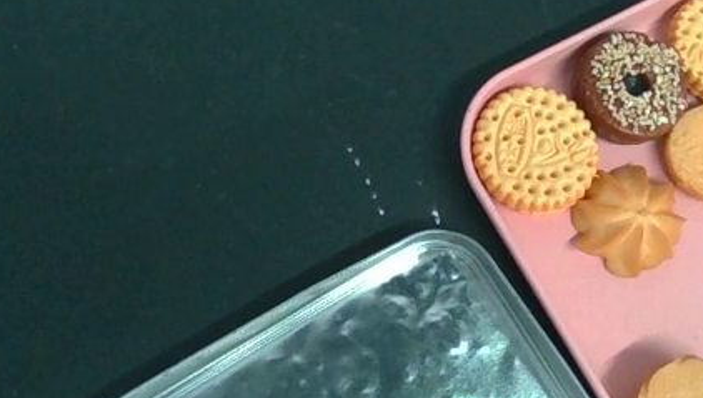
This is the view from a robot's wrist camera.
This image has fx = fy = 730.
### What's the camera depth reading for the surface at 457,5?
11.5 inches

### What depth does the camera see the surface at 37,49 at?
11.3 inches

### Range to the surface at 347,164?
10.9 inches

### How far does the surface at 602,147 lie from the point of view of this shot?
10.8 inches

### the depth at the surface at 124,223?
10.7 inches

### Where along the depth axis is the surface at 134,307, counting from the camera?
10.4 inches

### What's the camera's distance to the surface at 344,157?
10.9 inches

